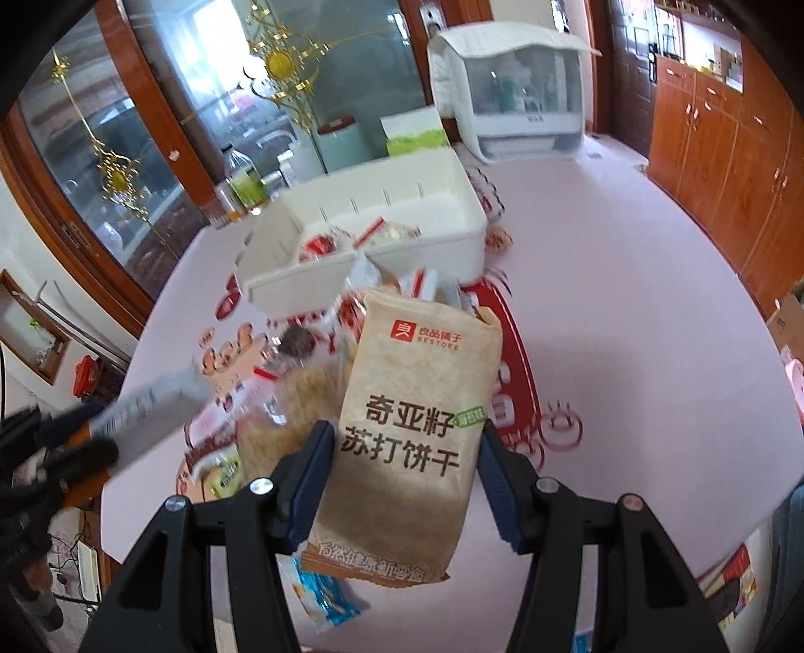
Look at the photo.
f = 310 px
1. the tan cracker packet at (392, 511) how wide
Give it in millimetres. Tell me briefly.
Edge to edge, the tan cracker packet at (392, 511) spans 52 millimetres.
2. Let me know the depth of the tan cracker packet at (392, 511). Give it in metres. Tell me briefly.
The tan cracker packet at (392, 511) lies at roughly 0.100 metres from the camera.
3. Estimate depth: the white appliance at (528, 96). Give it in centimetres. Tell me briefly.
The distance between the lens and the white appliance at (528, 96) is 38.8 centimetres.
